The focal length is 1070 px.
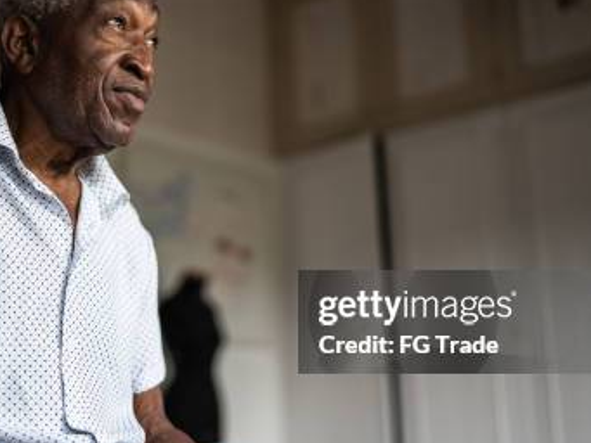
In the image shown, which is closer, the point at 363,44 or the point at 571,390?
the point at 571,390

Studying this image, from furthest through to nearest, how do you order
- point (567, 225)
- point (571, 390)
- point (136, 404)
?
point (567, 225), point (571, 390), point (136, 404)

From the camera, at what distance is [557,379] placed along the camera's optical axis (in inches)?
117

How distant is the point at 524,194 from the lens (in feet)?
11.5

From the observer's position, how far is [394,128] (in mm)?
3930

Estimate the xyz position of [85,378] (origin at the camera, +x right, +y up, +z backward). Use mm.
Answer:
(-189, -142, -953)

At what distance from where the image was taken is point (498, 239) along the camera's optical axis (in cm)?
355

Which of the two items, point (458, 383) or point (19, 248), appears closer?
point (19, 248)

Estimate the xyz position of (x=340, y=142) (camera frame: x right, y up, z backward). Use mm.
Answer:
(169, 298, -4057)

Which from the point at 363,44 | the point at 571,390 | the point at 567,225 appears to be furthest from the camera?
the point at 363,44

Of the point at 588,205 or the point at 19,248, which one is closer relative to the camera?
the point at 19,248

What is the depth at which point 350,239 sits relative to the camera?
394 cm

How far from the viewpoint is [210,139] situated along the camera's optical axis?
401 centimetres

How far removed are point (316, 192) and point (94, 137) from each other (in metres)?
3.06

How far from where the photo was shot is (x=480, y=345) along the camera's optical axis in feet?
3.93

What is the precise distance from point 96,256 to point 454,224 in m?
2.74

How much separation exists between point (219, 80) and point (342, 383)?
1.25m

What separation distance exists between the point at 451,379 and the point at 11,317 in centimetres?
272

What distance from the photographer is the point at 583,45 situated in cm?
349

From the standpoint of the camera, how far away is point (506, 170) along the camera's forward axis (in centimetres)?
359

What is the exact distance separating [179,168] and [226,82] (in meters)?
0.50

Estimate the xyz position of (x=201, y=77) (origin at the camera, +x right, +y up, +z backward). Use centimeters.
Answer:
(-35, 55, -402)

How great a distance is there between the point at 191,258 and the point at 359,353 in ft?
8.70
